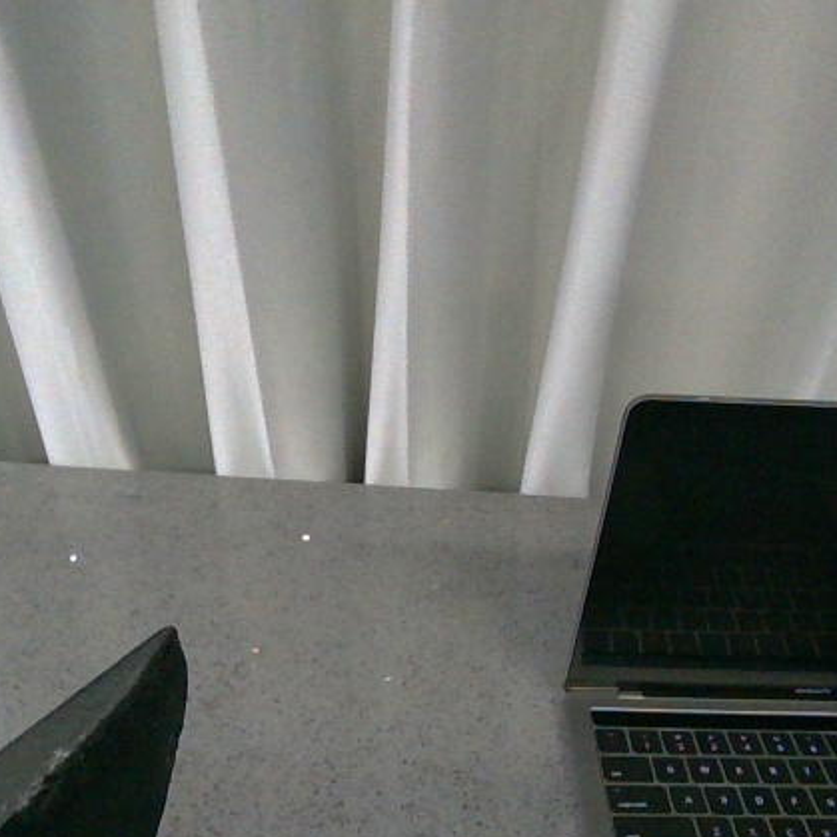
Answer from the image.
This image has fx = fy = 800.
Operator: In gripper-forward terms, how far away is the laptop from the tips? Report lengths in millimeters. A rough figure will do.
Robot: ~257 millimeters
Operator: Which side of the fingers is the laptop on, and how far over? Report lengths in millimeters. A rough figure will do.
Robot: 131 millimeters right
